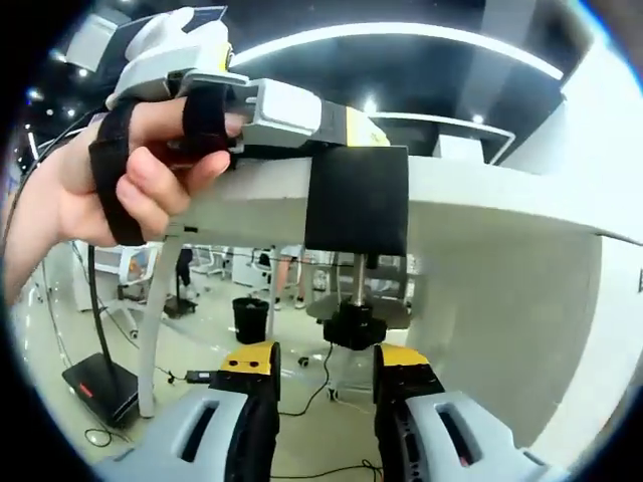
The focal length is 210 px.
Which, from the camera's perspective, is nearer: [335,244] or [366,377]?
[335,244]

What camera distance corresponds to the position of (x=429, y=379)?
2.50 inches

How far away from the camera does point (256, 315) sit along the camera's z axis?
1.259m

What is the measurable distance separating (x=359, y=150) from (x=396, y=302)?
3.630 ft

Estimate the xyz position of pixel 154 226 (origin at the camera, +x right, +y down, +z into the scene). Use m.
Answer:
(-0.091, -0.008, 0.081)

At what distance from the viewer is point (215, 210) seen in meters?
0.157

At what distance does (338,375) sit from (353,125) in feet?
3.675

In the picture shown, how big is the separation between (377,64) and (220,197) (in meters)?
2.828

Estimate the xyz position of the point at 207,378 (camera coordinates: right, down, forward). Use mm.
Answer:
(-584, 644, 719)

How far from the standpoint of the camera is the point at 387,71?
1.964 m

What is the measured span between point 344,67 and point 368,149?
9.442 feet

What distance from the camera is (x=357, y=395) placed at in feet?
2.633

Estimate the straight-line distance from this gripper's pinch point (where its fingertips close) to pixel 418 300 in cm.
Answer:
95.3

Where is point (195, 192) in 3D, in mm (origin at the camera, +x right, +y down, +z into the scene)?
(-74, -27, 96)

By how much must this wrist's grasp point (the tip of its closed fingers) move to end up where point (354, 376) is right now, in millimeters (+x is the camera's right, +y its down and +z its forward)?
(105, 639, 806)

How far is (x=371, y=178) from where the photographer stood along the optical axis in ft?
0.318

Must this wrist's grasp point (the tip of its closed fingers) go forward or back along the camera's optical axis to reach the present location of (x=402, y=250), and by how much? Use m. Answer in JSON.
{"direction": "back", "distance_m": 0.036}

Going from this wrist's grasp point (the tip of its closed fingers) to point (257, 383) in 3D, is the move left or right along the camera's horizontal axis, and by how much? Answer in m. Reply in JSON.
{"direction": "left", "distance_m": 0.039}

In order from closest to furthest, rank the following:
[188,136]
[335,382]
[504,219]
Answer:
[188,136] → [504,219] → [335,382]

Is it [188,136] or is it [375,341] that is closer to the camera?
[188,136]

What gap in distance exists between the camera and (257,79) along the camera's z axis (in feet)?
0.229

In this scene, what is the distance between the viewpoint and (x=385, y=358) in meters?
0.083

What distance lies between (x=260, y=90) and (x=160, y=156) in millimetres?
67

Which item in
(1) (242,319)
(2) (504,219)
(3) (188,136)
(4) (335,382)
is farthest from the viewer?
(1) (242,319)

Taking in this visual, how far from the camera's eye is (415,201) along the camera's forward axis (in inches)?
3.73

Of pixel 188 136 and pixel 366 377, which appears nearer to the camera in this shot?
pixel 188 136

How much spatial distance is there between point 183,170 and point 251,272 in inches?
98.14
